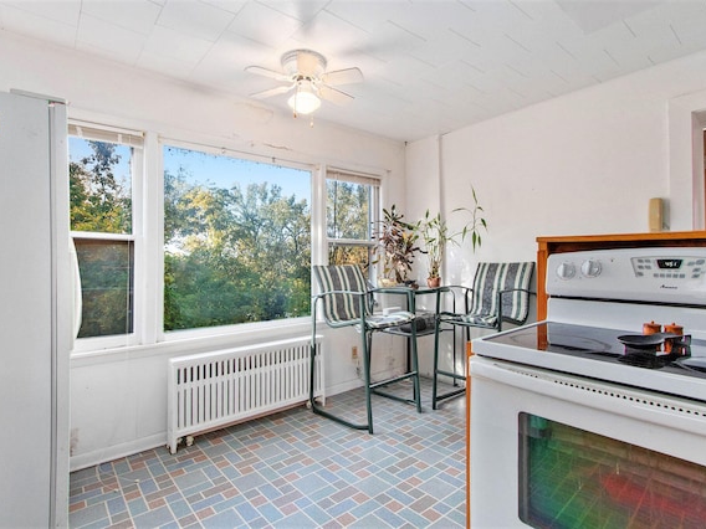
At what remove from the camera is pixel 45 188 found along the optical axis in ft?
4.47

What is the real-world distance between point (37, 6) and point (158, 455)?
7.97 ft

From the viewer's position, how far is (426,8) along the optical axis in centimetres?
179

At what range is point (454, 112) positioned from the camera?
3.11 meters

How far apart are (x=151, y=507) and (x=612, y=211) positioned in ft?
10.5

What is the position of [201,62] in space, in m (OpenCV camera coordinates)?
(-0.91, -1.21, 2.29)

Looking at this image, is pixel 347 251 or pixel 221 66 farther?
pixel 347 251

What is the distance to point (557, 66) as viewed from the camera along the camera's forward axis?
238cm

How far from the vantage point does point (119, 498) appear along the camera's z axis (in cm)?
187

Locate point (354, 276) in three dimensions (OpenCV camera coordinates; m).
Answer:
(0.02, 0.10, 3.20)

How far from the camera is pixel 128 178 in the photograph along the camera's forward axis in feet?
7.97

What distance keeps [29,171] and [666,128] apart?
10.8ft

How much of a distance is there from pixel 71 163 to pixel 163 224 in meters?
0.59

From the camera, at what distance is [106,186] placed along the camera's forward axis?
2352 millimetres

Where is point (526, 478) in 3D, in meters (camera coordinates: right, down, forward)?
(0.43, 0.53, 0.95)

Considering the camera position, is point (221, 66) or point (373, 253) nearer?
point (221, 66)

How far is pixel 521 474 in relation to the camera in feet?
3.09

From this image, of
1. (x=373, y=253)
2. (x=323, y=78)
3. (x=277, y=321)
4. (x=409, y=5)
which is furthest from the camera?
(x=373, y=253)

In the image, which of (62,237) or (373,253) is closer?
(62,237)

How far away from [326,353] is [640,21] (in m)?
2.93

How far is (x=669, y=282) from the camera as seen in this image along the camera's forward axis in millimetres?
1182

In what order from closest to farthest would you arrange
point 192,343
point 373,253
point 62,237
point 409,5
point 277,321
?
point 62,237 → point 409,5 → point 192,343 → point 277,321 → point 373,253

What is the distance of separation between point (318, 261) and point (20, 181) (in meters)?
2.19
